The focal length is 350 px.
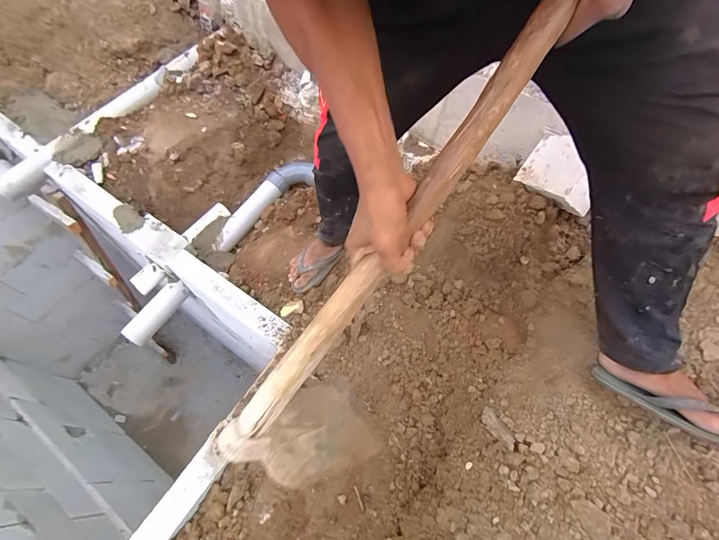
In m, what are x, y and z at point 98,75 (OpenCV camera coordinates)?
(-1.104, -0.821, 1.473)

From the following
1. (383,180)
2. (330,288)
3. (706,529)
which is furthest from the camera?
(330,288)

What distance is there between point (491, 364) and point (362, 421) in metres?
0.334

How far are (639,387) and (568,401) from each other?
0.388 ft

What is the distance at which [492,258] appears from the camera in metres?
0.879

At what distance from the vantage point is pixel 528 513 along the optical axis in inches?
23.90

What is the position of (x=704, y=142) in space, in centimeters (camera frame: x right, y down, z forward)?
(39.9, -14.8, 41.9)

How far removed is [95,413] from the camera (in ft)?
6.449

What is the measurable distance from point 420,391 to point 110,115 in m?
1.493

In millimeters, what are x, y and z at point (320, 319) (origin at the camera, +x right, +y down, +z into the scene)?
(-47, 60, 425)

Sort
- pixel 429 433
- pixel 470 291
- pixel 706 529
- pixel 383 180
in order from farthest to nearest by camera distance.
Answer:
1. pixel 470 291
2. pixel 429 433
3. pixel 706 529
4. pixel 383 180

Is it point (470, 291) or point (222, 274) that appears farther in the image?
point (222, 274)

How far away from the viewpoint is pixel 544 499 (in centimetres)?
60.7

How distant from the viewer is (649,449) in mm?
645

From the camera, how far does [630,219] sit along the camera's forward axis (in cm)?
53.0

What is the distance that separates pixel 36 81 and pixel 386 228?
6.193ft

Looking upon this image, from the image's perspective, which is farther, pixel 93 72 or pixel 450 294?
pixel 93 72

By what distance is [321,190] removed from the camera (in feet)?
2.697

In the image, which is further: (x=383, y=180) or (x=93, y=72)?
(x=93, y=72)

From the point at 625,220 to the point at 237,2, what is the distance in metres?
1.643

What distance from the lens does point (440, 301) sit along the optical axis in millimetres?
895

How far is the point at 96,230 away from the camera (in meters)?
1.359

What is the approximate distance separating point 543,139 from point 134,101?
1.492 m
